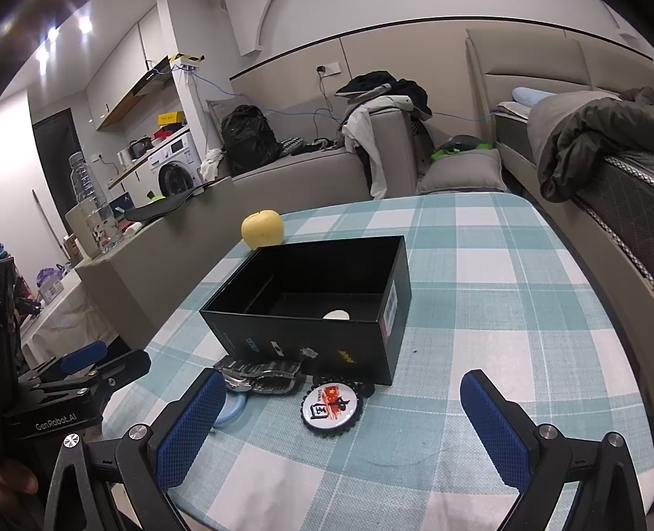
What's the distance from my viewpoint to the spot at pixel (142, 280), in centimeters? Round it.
43 centimeters.
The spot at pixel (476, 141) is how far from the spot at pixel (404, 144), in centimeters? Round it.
55 centimeters.
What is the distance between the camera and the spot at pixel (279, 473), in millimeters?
162 millimeters.
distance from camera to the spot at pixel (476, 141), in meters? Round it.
1.40 meters.
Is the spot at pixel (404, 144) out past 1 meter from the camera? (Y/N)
Y.
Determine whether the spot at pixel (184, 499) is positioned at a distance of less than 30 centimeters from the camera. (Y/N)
Y.
